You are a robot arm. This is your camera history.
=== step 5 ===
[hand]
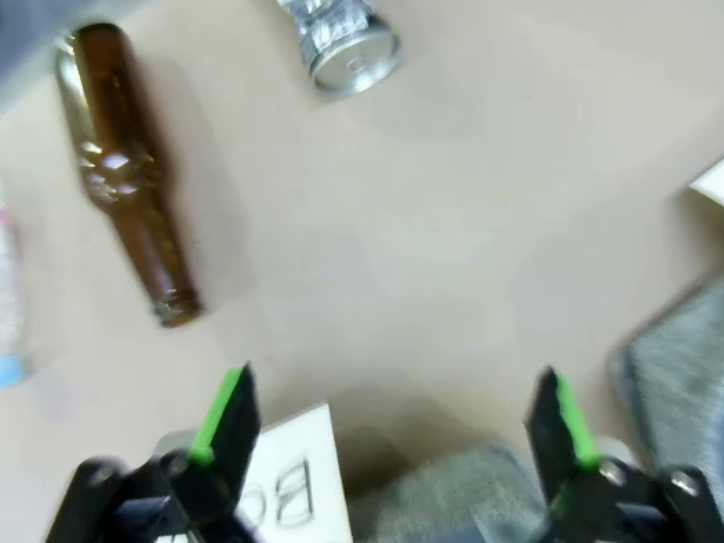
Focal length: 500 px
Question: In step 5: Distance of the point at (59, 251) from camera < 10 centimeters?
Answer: no

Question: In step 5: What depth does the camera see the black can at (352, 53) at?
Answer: 24 centimeters

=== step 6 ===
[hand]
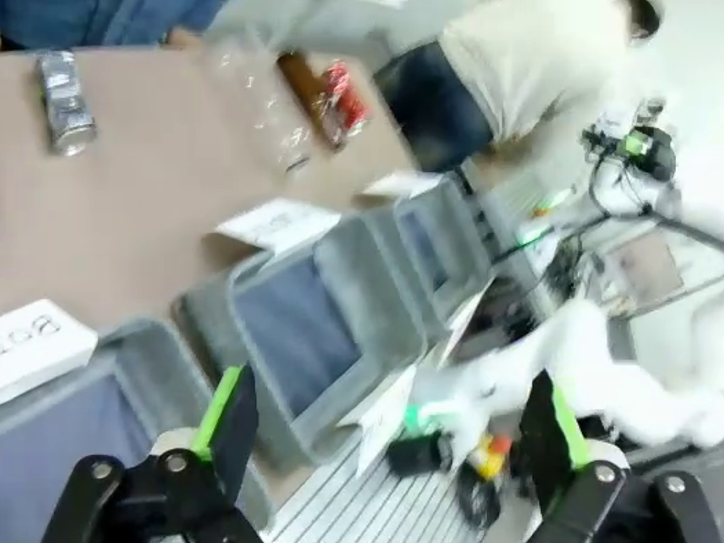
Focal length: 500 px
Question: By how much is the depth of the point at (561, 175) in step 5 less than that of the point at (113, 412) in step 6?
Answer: 17 centimeters

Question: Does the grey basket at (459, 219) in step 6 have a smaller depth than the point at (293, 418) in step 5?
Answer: no

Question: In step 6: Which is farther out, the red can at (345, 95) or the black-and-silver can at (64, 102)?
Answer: the red can

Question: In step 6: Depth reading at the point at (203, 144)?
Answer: 64 centimeters

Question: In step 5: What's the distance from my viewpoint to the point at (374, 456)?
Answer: 26 centimeters

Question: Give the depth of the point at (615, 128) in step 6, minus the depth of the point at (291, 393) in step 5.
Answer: 51 centimeters

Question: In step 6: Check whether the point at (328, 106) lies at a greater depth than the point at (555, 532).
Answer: yes

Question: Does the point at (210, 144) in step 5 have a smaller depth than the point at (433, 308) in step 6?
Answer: yes

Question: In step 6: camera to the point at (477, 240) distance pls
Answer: 97 centimeters

